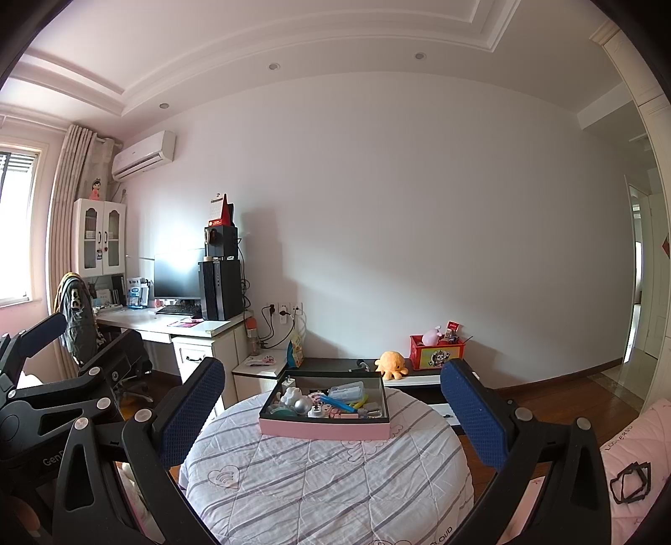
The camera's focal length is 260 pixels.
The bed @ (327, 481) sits 0.35 m from the camera.
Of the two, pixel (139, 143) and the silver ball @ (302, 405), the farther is pixel (139, 143).
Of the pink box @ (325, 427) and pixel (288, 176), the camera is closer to the pink box @ (325, 427).
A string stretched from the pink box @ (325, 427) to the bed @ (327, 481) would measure 0.13 m.
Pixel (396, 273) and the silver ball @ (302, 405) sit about 1.25 m from each other.
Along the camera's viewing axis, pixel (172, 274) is 1.68 m out.
